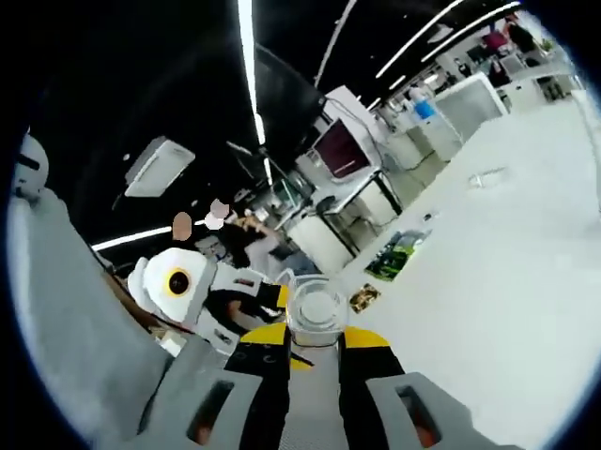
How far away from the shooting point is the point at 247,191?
194.70 inches

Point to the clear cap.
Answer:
[315, 308]

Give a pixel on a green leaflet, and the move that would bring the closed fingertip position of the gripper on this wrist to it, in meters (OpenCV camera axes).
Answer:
(396,255), offset (0.175, -0.010, 0.287)

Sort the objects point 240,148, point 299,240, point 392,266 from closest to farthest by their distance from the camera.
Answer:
point 392,266 → point 240,148 → point 299,240

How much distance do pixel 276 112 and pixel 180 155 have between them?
219.5cm

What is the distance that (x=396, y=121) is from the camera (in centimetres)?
280.5

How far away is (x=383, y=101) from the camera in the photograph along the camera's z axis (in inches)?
176.07

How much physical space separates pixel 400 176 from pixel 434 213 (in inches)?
139.85

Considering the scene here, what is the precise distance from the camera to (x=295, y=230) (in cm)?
182.0

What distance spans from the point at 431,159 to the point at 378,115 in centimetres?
258.4

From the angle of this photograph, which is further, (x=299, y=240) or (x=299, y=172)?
(x=299, y=172)

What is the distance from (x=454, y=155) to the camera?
7.108ft

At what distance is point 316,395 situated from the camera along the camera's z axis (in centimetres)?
23.5

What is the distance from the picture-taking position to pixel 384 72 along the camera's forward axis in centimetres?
394.0

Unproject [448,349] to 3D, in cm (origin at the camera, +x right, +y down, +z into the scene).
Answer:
(16.4, 13.8, 16.9)

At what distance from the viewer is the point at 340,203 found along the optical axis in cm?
65.8

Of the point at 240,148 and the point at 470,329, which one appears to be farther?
the point at 240,148

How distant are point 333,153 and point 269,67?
1.533ft

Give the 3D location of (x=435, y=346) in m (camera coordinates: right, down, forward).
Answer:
(0.154, 0.140, 0.187)
